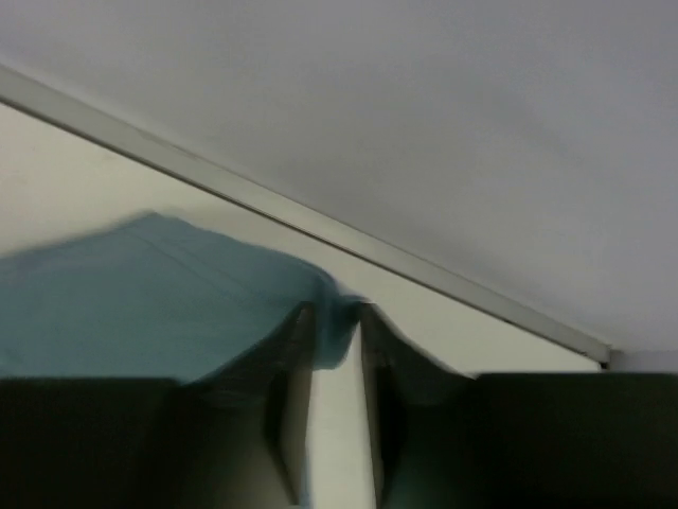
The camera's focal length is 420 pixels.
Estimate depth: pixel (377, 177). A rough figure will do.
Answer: Approximately 28cm.
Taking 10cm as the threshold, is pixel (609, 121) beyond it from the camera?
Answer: yep
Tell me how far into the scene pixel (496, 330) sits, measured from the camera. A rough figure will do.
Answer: Its depth is about 41cm.
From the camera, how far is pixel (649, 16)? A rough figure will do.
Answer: I'd estimate 14cm.
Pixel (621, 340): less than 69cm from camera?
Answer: yep
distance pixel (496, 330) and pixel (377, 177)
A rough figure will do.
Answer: Close to 22cm.
